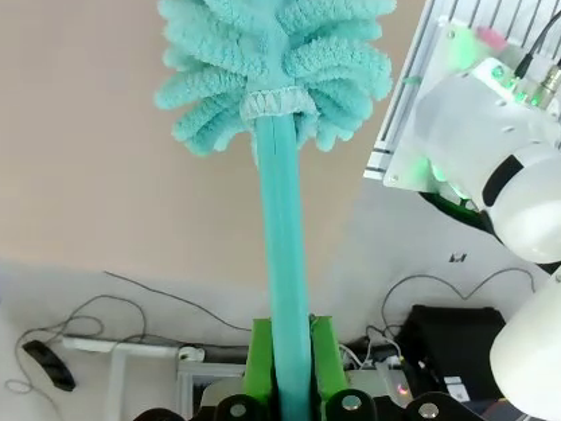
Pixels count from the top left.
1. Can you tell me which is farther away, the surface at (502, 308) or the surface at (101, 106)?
surface at (502, 308)
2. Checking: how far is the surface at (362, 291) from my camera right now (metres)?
1.89
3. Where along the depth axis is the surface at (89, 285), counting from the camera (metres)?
1.74
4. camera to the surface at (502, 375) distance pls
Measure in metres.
0.37
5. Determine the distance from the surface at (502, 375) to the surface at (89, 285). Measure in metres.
1.65
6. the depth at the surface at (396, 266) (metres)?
1.83
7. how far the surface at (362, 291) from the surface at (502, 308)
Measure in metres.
0.76
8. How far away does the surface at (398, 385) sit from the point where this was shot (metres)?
2.05
